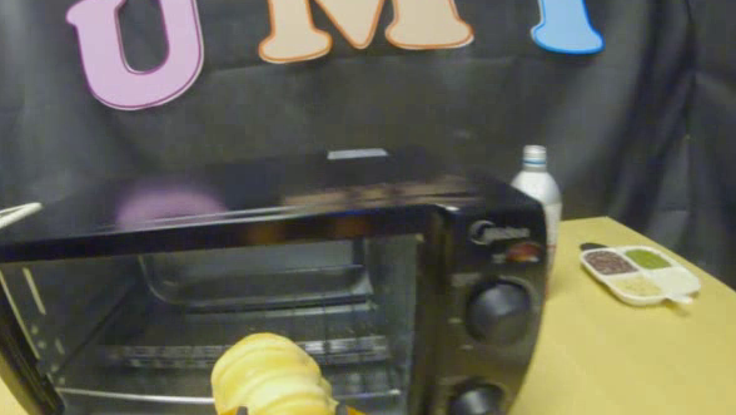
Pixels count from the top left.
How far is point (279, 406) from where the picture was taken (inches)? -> 4.9 in
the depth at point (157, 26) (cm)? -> 58.3 cm
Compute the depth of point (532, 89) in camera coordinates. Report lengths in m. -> 0.654 m
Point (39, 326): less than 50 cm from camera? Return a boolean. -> true
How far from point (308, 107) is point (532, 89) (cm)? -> 38.8 cm
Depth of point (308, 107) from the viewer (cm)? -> 63.9 cm
